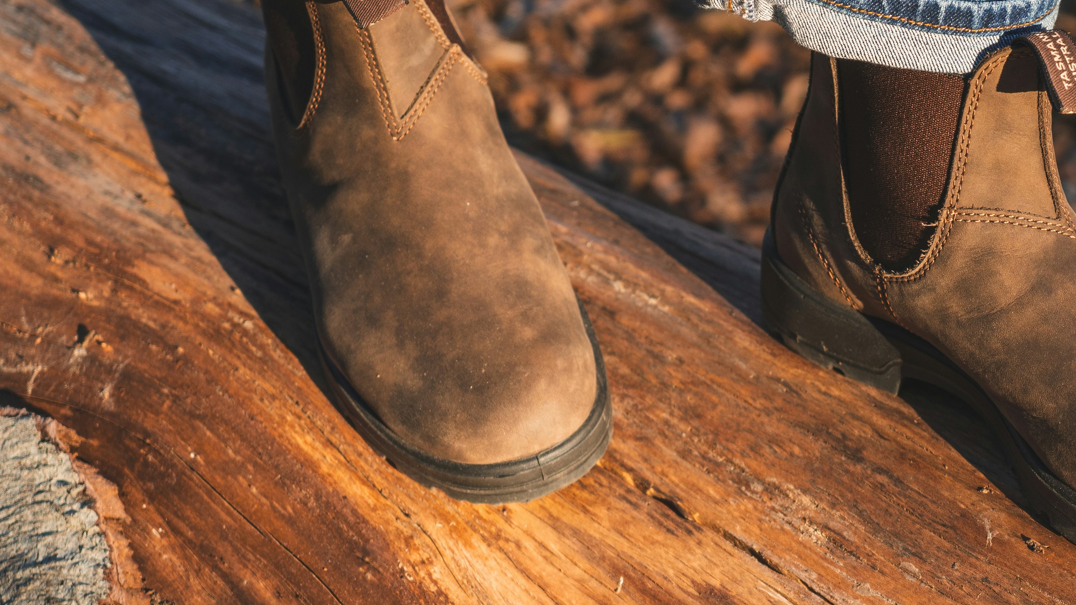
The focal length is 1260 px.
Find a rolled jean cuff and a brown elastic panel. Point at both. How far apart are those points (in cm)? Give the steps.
Rolled jean cuff: at (864, 7), depth ≈ 47.8 cm
Brown elastic panel: at (897, 153), depth ≈ 52.5 cm
Offset across the image ≈ 5.7 cm
Depth offset = 52.5 − 47.8 = 4.7 cm
Distance = √(offset across the image² + depth offset²) = √(5.7² + 4.7²) = 7.4 cm
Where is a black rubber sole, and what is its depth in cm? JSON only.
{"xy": [1037, 481], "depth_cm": 52.7}
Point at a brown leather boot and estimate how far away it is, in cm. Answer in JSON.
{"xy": [1066, 353], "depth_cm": 52.3}
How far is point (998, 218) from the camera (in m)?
0.528
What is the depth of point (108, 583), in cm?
51.0
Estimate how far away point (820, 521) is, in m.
0.534
